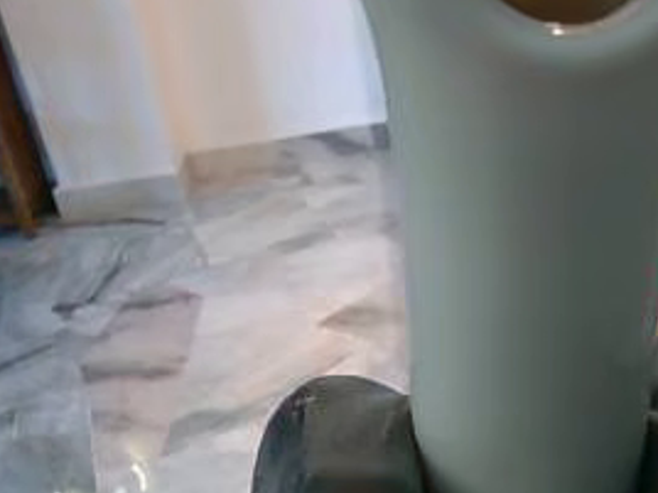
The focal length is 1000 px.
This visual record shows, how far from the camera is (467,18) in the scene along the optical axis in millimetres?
64

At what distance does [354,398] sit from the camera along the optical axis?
94mm

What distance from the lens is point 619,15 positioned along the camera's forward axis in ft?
0.213

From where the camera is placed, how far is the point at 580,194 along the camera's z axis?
0.067m

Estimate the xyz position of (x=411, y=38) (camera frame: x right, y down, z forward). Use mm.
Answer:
(6, -13, 67)

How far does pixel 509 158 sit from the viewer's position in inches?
2.62

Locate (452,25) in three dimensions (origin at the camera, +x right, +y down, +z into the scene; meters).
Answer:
(0.008, -0.014, 0.064)

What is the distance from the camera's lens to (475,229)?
0.071 metres

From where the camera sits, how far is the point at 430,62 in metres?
0.067

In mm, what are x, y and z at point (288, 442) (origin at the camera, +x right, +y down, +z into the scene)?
(-4, 18, 91)

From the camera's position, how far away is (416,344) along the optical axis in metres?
0.084

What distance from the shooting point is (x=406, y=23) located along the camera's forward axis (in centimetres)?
6.7
